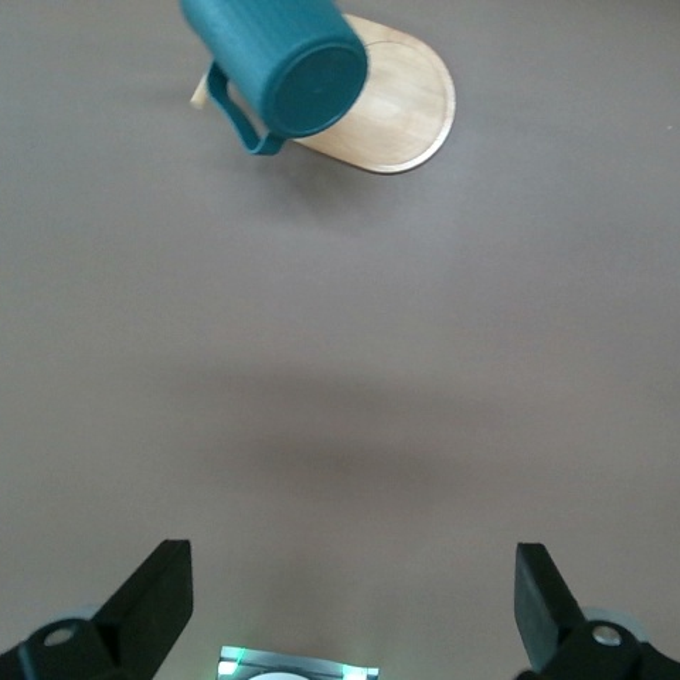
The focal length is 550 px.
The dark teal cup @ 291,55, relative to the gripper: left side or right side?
Left
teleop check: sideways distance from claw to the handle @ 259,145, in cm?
Left by 9 centimetres
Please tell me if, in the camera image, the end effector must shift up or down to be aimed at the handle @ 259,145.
Up
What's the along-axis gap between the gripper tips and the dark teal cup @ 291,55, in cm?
Approximately 17 centimetres
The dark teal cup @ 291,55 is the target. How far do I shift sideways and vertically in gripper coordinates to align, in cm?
Left by 5 centimetres, up by 22 centimetres
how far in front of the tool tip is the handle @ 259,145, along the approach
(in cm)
Approximately 27 centimetres
